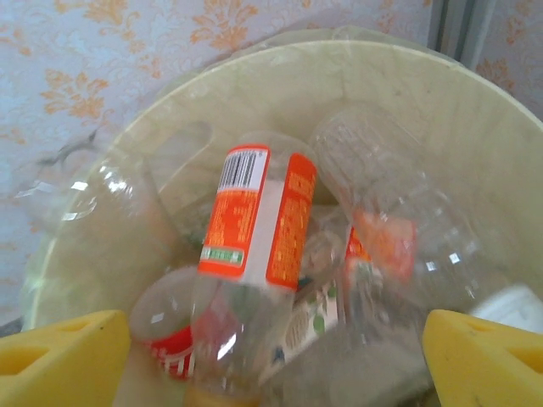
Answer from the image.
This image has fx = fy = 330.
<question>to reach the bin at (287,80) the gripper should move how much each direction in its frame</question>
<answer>right 0.008 meters, up 0.046 meters, forward 0.180 meters</answer>
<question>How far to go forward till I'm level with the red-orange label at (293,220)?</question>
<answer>0.091 meters</answer>
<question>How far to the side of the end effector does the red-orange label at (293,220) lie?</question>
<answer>right 0.010 meters</answer>
